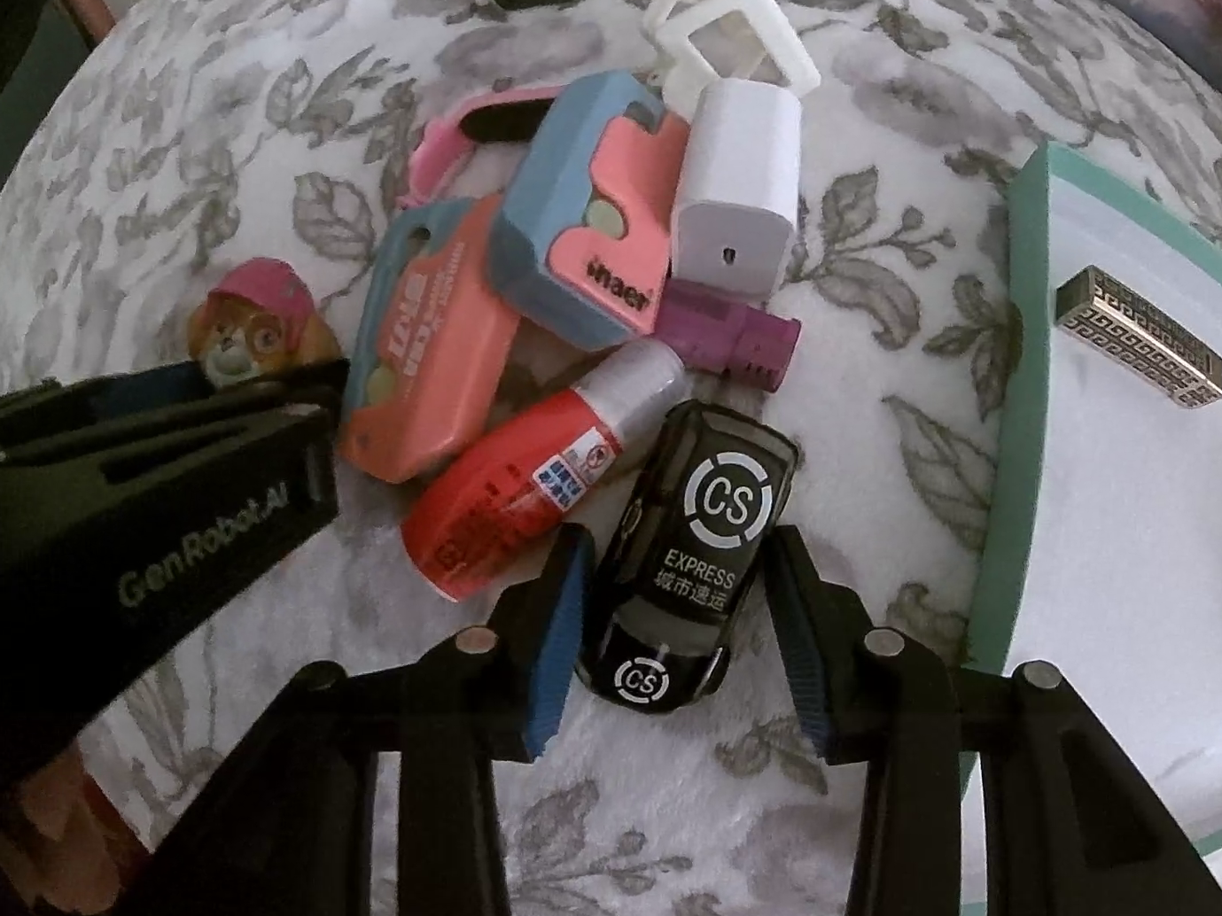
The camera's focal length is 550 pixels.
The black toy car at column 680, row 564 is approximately 3 centimetres in width.
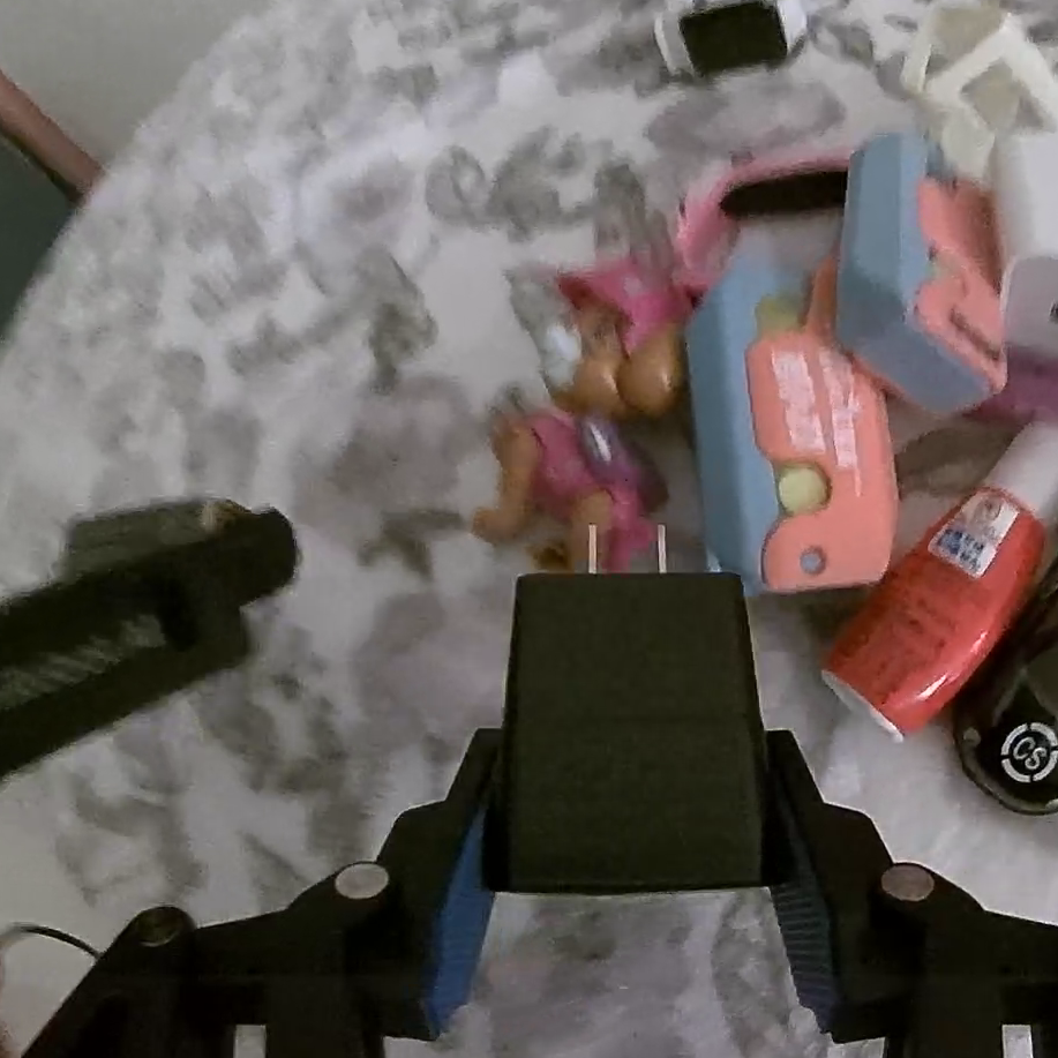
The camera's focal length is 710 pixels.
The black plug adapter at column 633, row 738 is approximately 4 centimetres in width.
